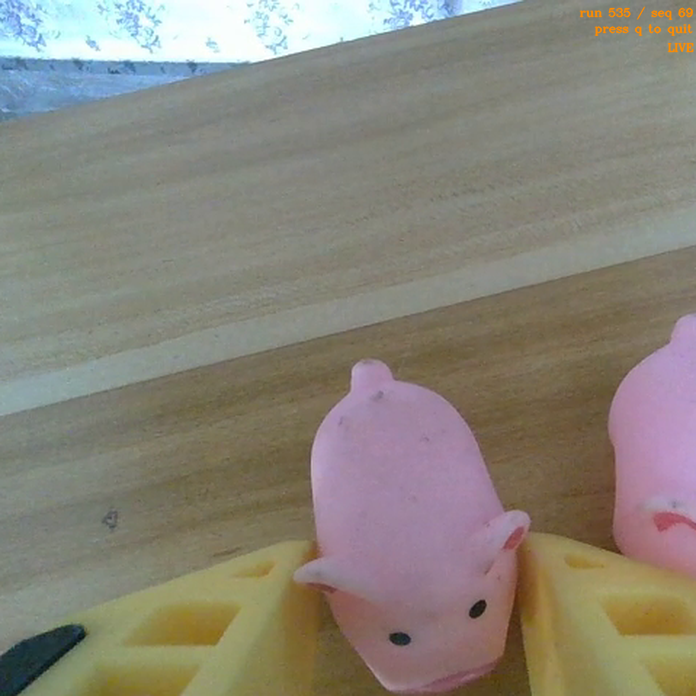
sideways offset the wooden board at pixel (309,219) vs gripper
left by 2.8 centimetres
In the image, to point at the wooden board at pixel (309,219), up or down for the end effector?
up
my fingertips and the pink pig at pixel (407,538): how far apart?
2.2 centimetres
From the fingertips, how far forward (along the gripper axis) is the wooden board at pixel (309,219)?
8.1 centimetres
